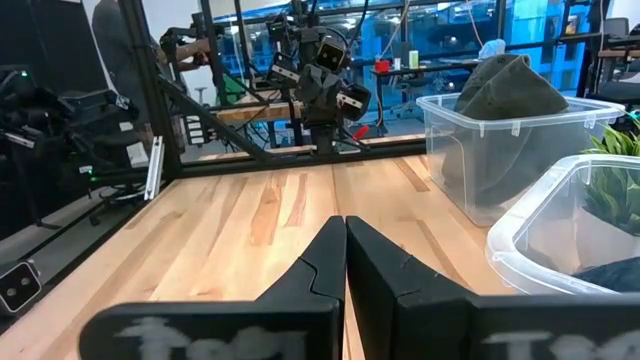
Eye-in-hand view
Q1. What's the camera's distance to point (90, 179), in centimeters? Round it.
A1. 80 cm

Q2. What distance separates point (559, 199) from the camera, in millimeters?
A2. 216 mm

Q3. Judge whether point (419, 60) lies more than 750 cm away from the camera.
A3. No

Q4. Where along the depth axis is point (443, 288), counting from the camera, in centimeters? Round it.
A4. 6 cm

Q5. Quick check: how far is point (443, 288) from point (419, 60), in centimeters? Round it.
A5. 492 cm

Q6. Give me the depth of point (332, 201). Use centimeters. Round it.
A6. 58 cm

